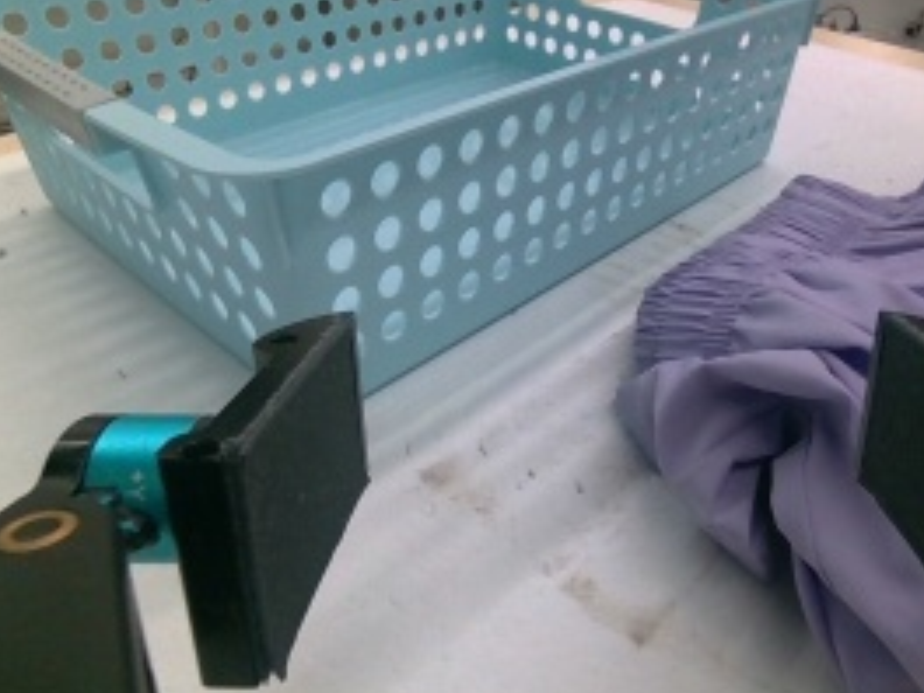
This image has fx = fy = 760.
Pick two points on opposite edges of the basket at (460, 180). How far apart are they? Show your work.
Physical size ≈ 30.7 cm
Opposite edges: (54, 199), (777, 109)
Size in pixels = √((777 - 54)² + (199 - 109)²) = 729 px
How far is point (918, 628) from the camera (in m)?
0.139
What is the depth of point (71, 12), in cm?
29.5
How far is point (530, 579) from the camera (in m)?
0.184
